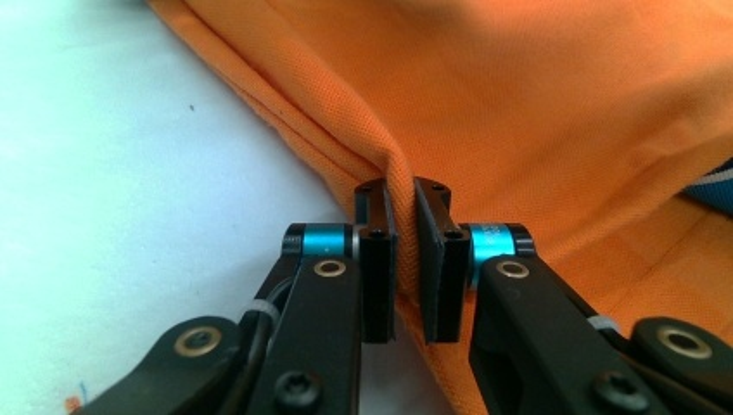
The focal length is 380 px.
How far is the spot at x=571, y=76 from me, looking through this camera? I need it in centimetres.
15.5

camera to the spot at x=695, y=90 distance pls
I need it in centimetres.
15.4

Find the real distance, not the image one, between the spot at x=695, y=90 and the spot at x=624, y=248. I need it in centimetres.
8.9

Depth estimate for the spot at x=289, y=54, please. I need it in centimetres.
10.9

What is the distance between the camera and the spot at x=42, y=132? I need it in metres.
0.114

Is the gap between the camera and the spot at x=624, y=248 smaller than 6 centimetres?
no

